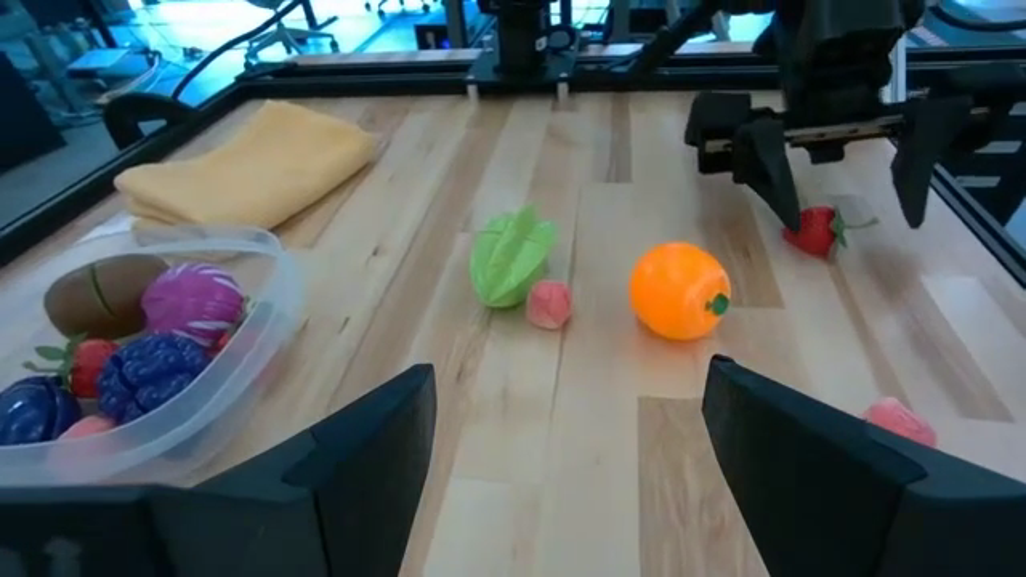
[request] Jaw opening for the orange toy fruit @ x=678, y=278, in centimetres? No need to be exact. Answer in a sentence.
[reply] The breadth of the orange toy fruit @ x=678, y=278 is about 5 centimetres.
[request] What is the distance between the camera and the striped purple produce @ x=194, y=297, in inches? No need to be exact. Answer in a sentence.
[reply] The camera sees the striped purple produce @ x=194, y=297 at a depth of 11 inches.
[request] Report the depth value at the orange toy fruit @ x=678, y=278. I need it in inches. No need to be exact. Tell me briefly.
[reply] The orange toy fruit @ x=678, y=278 sits 11 inches from the camera.
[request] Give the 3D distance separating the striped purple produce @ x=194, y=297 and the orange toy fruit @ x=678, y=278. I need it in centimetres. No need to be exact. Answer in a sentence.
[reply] The segment joining the striped purple produce @ x=194, y=297 and the orange toy fruit @ x=678, y=278 has a length of 27 centimetres.
